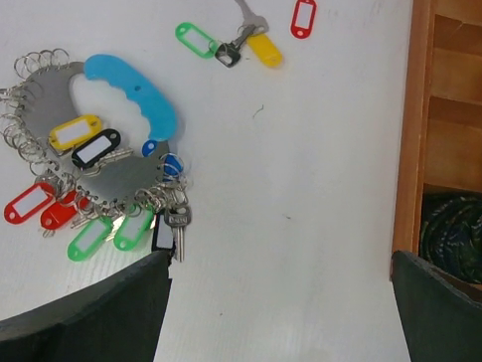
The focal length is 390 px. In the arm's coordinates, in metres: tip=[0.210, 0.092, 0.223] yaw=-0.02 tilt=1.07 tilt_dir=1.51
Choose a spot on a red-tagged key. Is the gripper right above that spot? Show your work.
Red-tagged key: pixel (38, 197)
Going straight down, the gripper lands at: (266, 273)
Offset right in the picture: about -0.208 m
Offset up in the picture: about 0.069 m
Picture right, in the arm's axes = (cos(yaw), sin(yaw)) = (cos(-0.02), sin(-0.02)) = (1.000, -0.020)
Picture up, in the arm's axes = (-sin(yaw), cos(yaw)) = (0.020, 1.000)
Move = offset right * picture right + offset up * picture up = -0.208 * (1.000, -0.020) + 0.069 * (0.020, 1.000) = (-0.207, 0.073) m
Target = tip + move = (0.210, 0.092) + (-0.207, 0.073) = (0.003, 0.165) m
Distance to move = sqrt((-0.207)^2 + 0.073^2) = 0.219 m
Lined up (within 0.02 m)? 0.219 >= 0.02, so no
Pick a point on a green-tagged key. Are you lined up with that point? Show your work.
Green-tagged key: pixel (90, 238)
Going straight down, the gripper lands at: (266, 273)
Offset right in the picture: about -0.159 m
Offset up in the picture: about 0.032 m
Picture right, in the arm's axes = (cos(yaw), sin(yaw)) = (cos(-0.02), sin(-0.02)) = (1.000, -0.020)
Picture up, in the arm's axes = (-sin(yaw), cos(yaw)) = (0.020, 1.000)
Move = offset right * picture right + offset up * picture up = -0.159 * (1.000, -0.020) + 0.032 * (0.020, 1.000) = (-0.158, 0.035) m
Target = tip + move = (0.210, 0.092) + (-0.158, 0.035) = (0.052, 0.127) m
Distance to move = sqrt((-0.158)^2 + 0.035^2) = 0.162 m
Lined up (within 0.02 m)? 0.162 >= 0.02, so no
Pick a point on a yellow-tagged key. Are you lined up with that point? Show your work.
Yellow-tagged key: pixel (71, 133)
Going straight down, the gripper lands at: (266, 273)
Offset right in the picture: about -0.181 m
Offset up in the picture: about 0.127 m
Picture right, in the arm's axes = (cos(yaw), sin(yaw)) = (cos(-0.02), sin(-0.02)) = (1.000, -0.020)
Picture up, in the arm's axes = (-sin(yaw), cos(yaw)) = (0.020, 1.000)
Move = offset right * picture right + offset up * picture up = -0.181 * (1.000, -0.020) + 0.127 * (0.020, 1.000) = (-0.178, 0.131) m
Target = tip + move = (0.210, 0.092) + (-0.178, 0.131) = (0.032, 0.223) m
Distance to move = sqrt((-0.178)^2 + 0.131^2) = 0.221 m
Lined up (within 0.02 m)? 0.221 >= 0.02, so no
